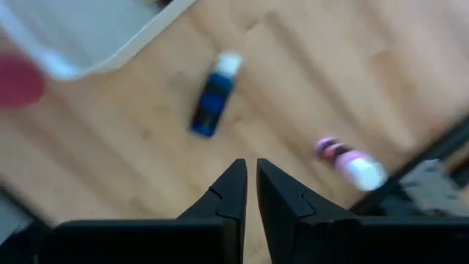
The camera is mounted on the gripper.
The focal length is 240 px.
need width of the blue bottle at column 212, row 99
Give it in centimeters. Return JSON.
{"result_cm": 3.0}
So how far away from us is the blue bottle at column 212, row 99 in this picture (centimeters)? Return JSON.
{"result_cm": 27.2}
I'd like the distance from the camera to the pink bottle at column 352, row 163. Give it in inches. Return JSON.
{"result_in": 9.5}
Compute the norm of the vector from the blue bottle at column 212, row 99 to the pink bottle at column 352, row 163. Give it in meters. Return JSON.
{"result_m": 0.163}
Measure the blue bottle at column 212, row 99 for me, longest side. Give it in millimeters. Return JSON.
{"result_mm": 99}
